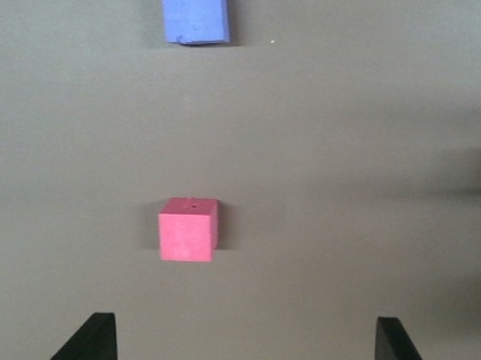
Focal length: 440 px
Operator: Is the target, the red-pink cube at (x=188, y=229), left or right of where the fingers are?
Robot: left
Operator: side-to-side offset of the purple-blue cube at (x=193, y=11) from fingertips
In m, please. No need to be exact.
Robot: left by 0.07
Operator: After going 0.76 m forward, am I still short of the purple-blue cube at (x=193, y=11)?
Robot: no
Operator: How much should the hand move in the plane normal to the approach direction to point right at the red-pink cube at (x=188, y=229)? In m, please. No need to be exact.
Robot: left by 0.09, down by 0.03
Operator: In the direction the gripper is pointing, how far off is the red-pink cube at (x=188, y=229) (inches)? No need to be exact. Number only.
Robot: 14
